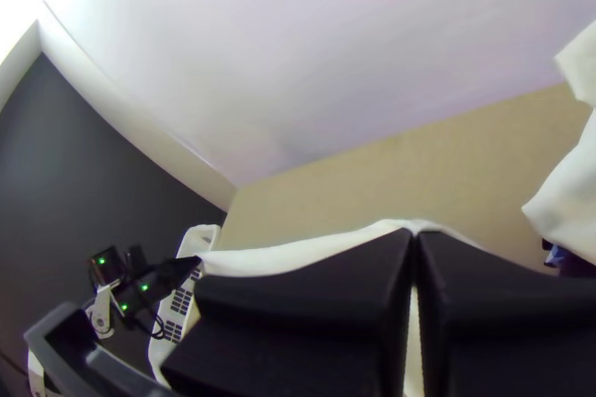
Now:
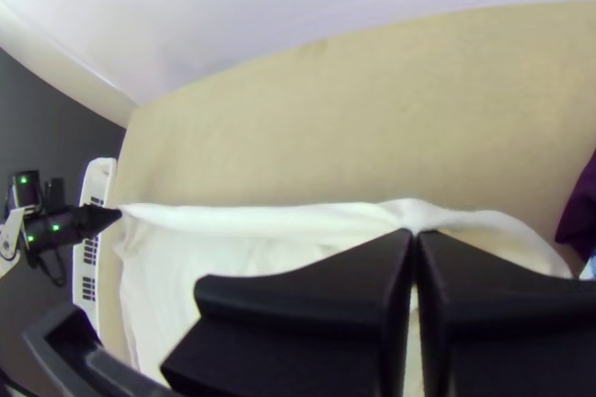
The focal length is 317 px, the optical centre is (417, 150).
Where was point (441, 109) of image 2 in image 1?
[474, 174]
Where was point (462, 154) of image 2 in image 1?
[487, 201]
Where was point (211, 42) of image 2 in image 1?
[309, 138]
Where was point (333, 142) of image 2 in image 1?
[404, 203]
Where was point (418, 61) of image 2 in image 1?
[461, 144]
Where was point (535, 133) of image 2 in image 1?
[536, 181]
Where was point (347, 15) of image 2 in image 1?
[417, 115]
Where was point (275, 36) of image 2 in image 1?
[363, 134]
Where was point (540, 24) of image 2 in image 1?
[543, 103]
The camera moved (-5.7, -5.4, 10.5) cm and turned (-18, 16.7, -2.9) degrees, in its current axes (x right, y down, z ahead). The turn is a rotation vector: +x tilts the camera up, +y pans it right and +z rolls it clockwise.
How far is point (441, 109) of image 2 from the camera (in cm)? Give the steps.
In image 1: (474, 174)
Lens distortion: small
With the camera's turn undone = (474, 174) rotated by (18, -16.7, 2.9) degrees = (382, 73)
Shift in x = 382 - 441 = -59 px
Pixels from centre = 382 - 417 = -35 px
Depth = (focal length * move right - pixels from centre * move ahead) / shift = (317 * (-5.7) - (-35) * 10.5) / (-59) = (-1806.9 - (-367.5)) / (-59) = -1439.4 / (-59) = 24.4 cm
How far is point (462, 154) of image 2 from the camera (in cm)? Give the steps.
In image 1: (487, 201)
Lens distortion: small
With the camera's turn undone = (487, 201) rotated by (18, -16.7, 2.9) degrees = (393, 101)
Shift in x = 393 - 462 = -69 px
Pixels from centre = 393 - 417 = -24 px
Depth = (focal length * move right - pixels from centre * move ahead) / shift = (317 * (-5.7) - (-24) * 10.5) / (-69) = (-1806.9 - (-252)) / (-69) = -1554.9 / (-69) = 22.5 cm
